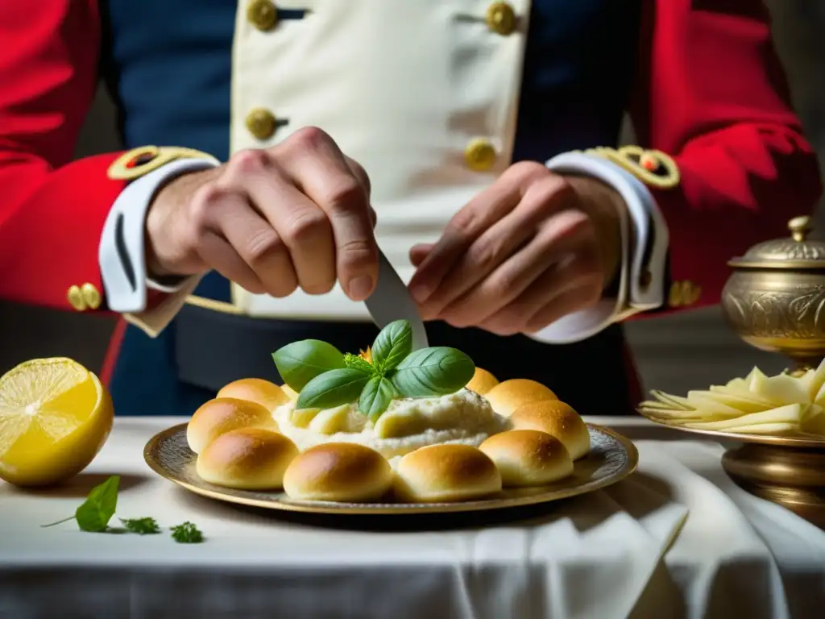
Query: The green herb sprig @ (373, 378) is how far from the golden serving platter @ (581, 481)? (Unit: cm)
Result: About 14.9 cm apart.
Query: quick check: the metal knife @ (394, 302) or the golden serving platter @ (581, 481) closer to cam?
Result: Looks like the golden serving platter.
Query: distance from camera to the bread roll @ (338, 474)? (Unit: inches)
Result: I'd say 30.8 in.
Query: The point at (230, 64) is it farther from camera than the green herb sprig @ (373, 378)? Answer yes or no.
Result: Yes.
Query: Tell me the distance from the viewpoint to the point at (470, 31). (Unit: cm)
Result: The point at (470, 31) sits about 128.5 cm away.
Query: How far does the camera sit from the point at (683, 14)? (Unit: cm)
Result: It's about 135.8 cm away.
